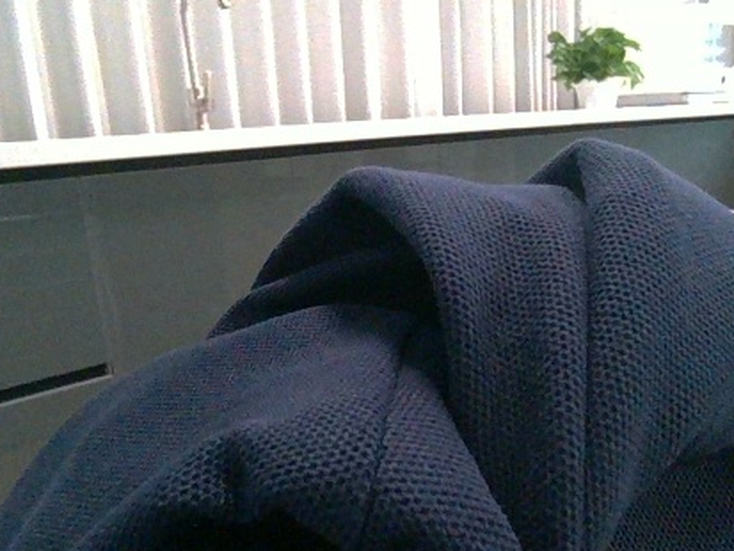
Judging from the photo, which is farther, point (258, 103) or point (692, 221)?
point (258, 103)

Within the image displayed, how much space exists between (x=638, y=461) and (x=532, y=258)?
0.024 m

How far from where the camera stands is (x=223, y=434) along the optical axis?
0.228 ft

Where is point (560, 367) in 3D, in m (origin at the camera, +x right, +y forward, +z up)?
(0.020, 0.070, -0.009)

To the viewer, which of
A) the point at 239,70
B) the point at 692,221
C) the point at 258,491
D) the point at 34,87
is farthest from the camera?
the point at 239,70

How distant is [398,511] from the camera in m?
0.061

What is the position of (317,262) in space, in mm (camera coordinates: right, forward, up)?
(-7, 106, 2)

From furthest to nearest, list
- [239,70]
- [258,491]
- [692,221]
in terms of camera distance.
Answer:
[239,70] → [692,221] → [258,491]

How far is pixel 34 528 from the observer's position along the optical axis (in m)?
0.082

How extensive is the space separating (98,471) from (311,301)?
36 millimetres

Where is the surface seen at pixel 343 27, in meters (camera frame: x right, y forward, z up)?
(-0.066, 2.155, 0.738)

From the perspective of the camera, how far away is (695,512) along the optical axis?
0.326ft

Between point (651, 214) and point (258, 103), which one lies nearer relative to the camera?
point (651, 214)

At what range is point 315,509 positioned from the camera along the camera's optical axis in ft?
0.208

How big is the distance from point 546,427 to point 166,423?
4.6 cm

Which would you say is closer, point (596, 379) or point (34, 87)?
point (596, 379)

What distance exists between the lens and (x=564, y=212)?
3.37 inches

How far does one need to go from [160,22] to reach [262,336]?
6.044 ft

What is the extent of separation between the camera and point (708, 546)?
99 millimetres

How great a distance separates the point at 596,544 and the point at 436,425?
0.75 inches

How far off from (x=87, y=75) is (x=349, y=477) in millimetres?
1734

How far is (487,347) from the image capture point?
74mm

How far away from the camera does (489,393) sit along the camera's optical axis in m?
0.072
